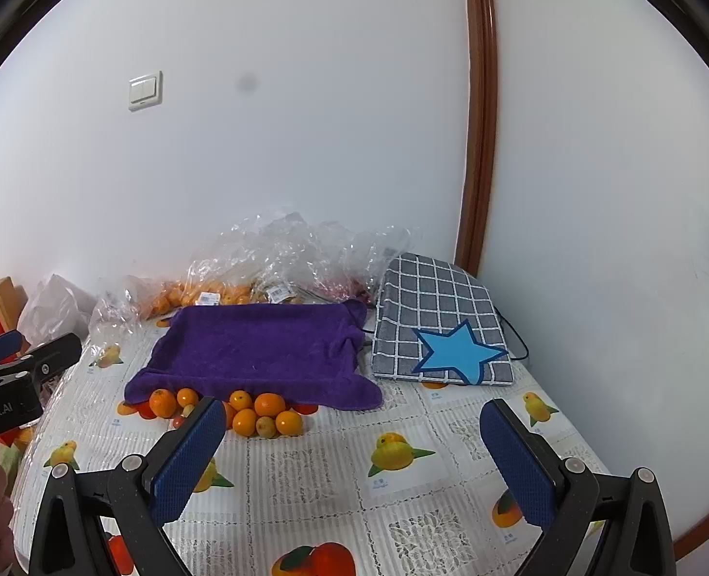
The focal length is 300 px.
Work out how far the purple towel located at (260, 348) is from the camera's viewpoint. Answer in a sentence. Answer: The distance between the lens and the purple towel located at (260, 348) is 495 mm.
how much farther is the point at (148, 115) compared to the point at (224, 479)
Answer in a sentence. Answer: How much farther the point at (148, 115) is than the point at (224, 479) from the camera: 207 mm.
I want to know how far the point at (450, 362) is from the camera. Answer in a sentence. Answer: Looking through the camera, the point at (450, 362) is about 449 mm away.
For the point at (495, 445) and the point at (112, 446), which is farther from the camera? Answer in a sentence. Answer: Measured from the camera, the farther of the point at (495, 445) and the point at (112, 446) is the point at (112, 446).
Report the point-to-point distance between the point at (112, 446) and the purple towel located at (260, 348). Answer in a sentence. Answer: The distance separating the point at (112, 446) and the purple towel located at (260, 348) is roughly 307 mm.
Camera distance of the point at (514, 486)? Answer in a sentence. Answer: The camera sees the point at (514, 486) at a depth of 70 mm.
